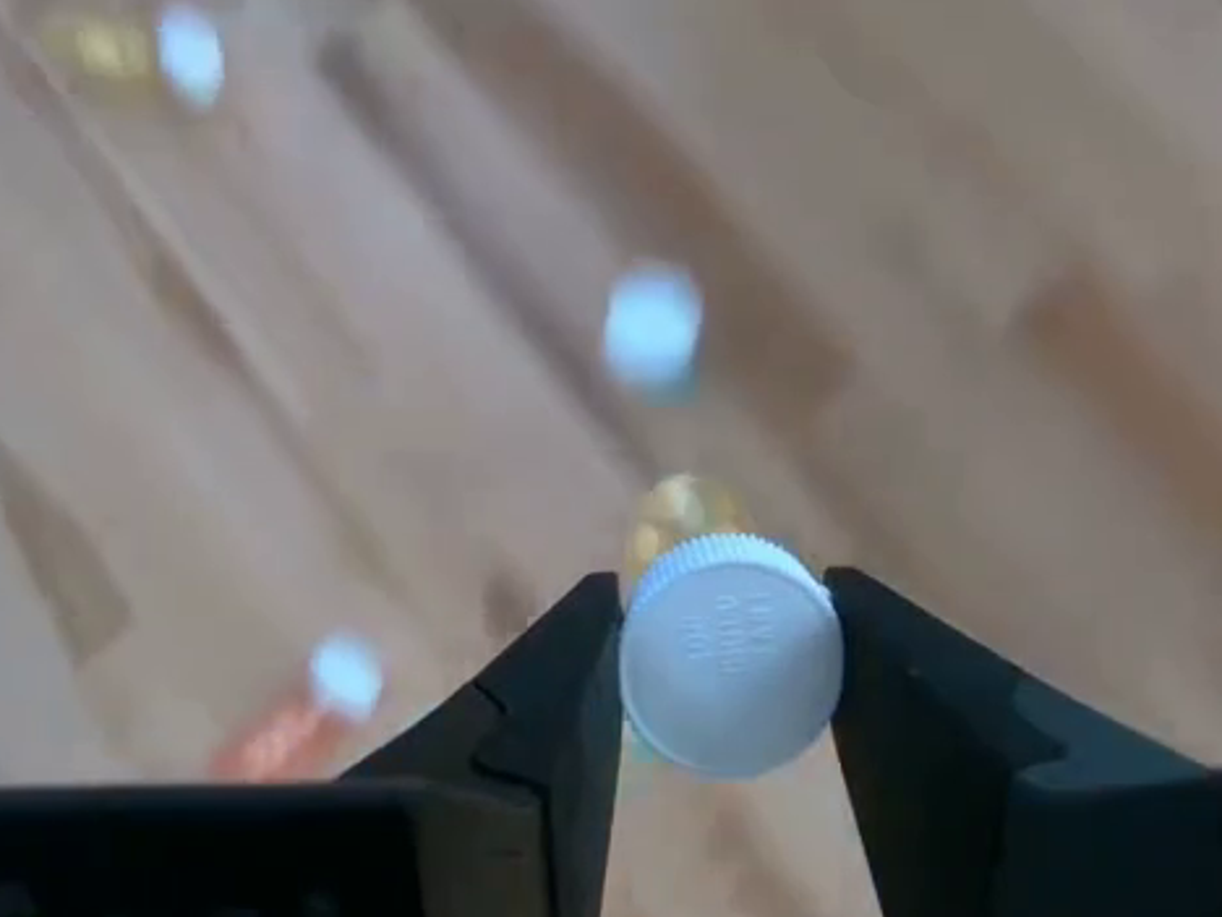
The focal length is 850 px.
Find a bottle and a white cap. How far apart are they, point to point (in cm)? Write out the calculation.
Bottle: at (285, 748), depth ~ 30.8 cm
White cap: at (732, 628), depth ~ 9.2 cm
Difference in the image plane ~ 16.7 cm
Depth difference = 30.8 - 9.2 = 21.6 cm
Distance = sqrt(difference in the image plane**2 + depth difference**2) = sqrt(16.7**2 + 21.6**2) = 27.3 cm
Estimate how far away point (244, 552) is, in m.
0.32
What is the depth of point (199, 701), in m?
0.31
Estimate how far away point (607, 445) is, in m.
0.30
